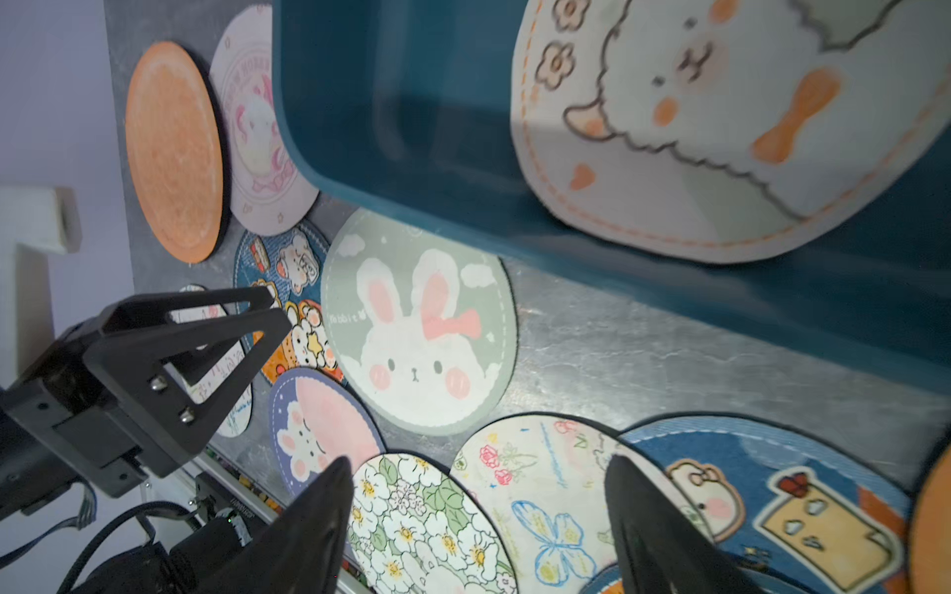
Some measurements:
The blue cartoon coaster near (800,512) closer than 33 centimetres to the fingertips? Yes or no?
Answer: yes
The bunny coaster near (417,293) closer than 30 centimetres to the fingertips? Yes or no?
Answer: yes
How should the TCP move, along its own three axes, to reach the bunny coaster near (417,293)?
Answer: left: 4.5 centimetres, then down: 2.4 centimetres, then forward: 15.8 centimetres
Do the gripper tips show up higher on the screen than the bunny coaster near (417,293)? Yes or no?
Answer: no
